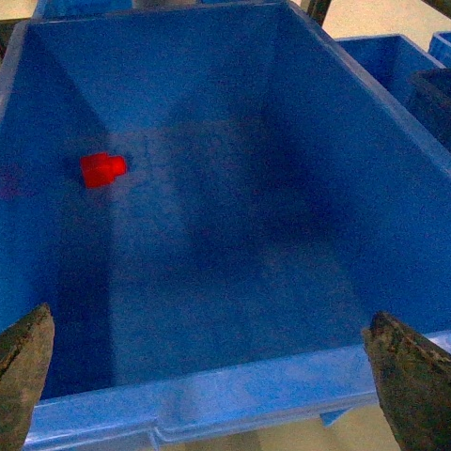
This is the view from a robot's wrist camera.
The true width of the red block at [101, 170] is 6.1 centimeters.
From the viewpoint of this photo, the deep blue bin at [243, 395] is 16.4 centimeters away.
